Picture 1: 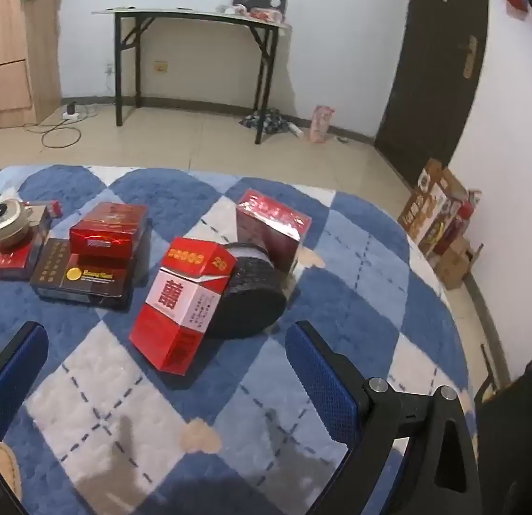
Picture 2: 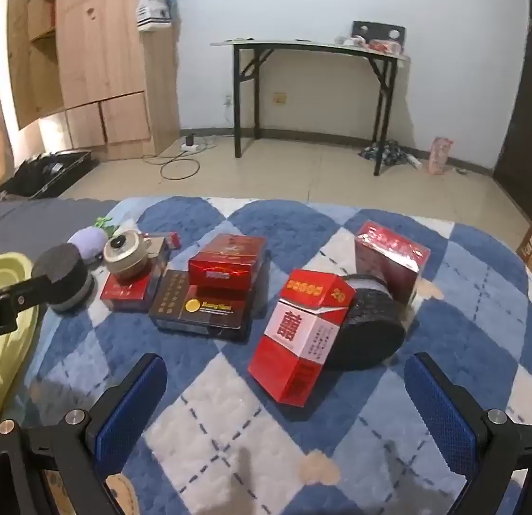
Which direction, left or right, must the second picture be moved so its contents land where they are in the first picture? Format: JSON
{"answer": "left"}
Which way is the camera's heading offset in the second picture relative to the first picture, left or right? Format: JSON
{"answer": "left"}
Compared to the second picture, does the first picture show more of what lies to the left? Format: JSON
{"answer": "no"}
